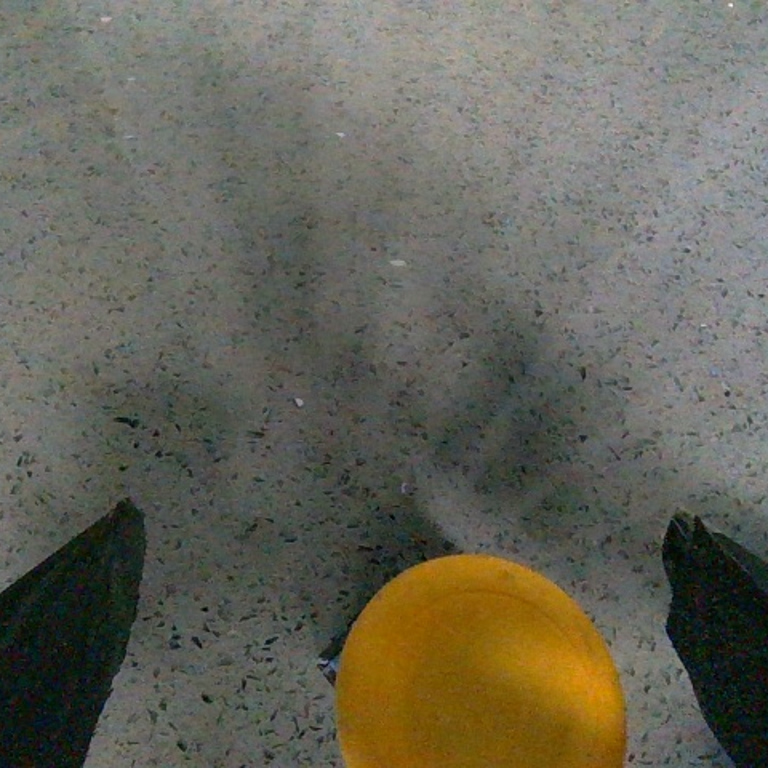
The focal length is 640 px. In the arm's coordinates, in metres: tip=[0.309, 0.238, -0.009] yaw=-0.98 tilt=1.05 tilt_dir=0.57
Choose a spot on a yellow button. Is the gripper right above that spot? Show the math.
Yellow button: pixel (480, 674)
Where the gripper would land: (360, 605)
Offset right in the picture ≈ 0.007 m
Offset up in the picture ≈ -0.024 m
Picture right, in the arm's axes = (cos(yaw), sin(yaw)) = (cos(-0.98), sin(-0.98)) = (0.557, -0.830)
Picture up, in the arm's axes = (-sin(yaw), cos(yaw)) = (0.830, 0.557)
Move = offset right * picture right + offset up * picture up = 0.007 * (0.557, -0.830) + (-0.024) * (0.830, 0.557) = (-0.016, -0.019) m
Target = tip + move = (0.309, 0.238) + (-0.016, -0.019) = (0.293, 0.219) m
Length of the move = sqrt((-0.016)^2 + (-0.019)^2) = 0.025 m
Lined up (within 0.02 m)? 0.025 >= 0.02, so no
